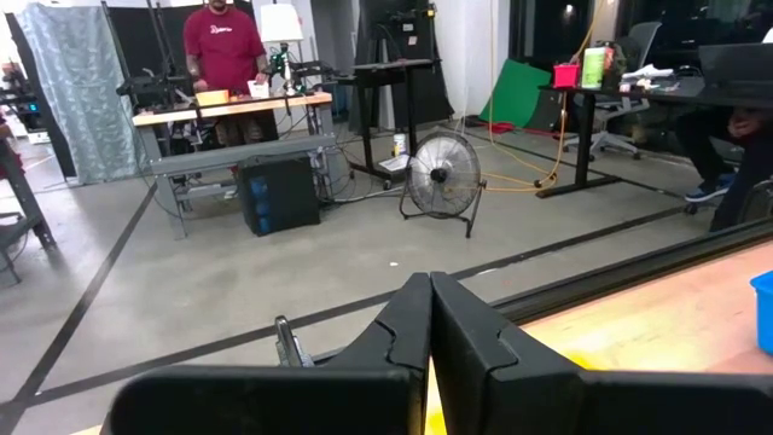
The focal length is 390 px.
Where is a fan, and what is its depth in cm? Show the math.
Pixel: (443, 183)
Edges: (433, 218), (458, 135)
Size in pixels = √((458 - 433)² + (218 - 135)²) = 87 px
True size ≈ 52.4 cm
Distance from the camera = focal length · true size / size in pixels = 390 · 52.4 / 87 = 234.9 cm
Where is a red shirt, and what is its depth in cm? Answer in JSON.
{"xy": [224, 41], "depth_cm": 246.6}
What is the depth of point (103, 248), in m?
2.564
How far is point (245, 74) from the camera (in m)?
2.624
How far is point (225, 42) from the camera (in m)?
2.471
